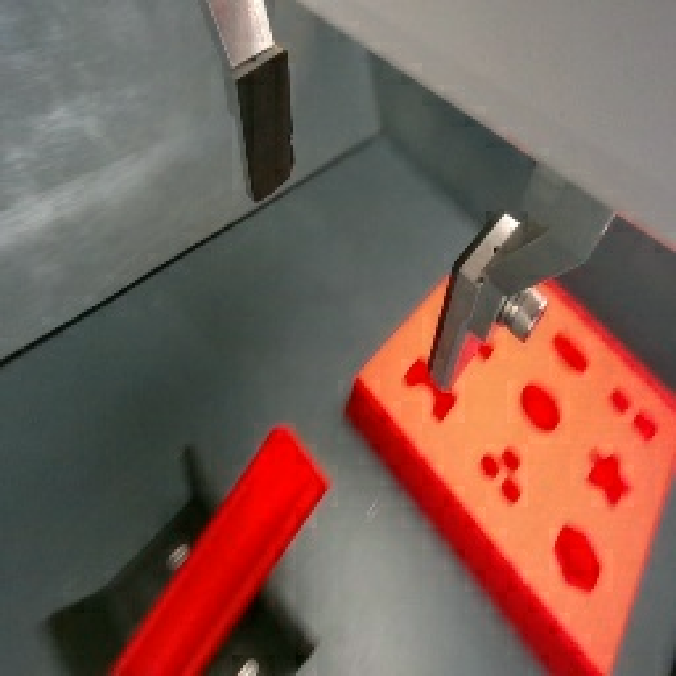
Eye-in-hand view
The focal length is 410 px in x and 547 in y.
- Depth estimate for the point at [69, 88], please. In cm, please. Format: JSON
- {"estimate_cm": 35.5}
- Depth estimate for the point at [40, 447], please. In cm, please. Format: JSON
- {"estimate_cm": 31.4}
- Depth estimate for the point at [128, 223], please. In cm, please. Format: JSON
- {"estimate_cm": 38.4}
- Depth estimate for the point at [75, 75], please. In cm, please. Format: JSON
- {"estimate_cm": 35.7}
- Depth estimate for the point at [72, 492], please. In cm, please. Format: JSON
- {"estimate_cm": 30.4}
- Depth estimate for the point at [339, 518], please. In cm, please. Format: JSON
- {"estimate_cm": 33.3}
